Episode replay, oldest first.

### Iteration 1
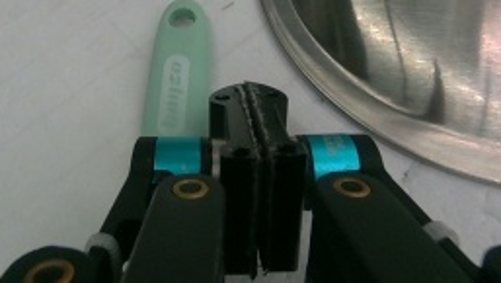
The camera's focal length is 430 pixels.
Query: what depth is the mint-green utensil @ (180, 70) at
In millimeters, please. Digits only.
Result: 114
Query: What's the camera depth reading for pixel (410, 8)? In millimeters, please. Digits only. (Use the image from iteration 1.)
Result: 120

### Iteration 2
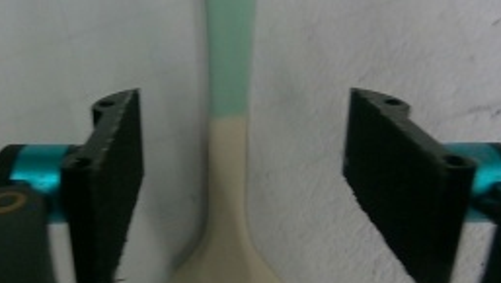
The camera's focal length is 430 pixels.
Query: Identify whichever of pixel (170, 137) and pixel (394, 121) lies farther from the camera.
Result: pixel (170, 137)
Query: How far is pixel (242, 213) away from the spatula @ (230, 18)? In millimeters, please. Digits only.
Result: 59
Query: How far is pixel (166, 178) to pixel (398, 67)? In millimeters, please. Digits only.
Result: 78
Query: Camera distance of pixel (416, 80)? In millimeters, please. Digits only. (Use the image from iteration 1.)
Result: 112
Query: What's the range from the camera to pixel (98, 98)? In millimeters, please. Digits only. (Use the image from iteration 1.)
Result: 114
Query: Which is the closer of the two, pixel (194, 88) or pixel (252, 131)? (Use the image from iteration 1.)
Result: pixel (252, 131)
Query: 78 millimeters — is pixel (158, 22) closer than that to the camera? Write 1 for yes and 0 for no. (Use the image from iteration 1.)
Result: 0
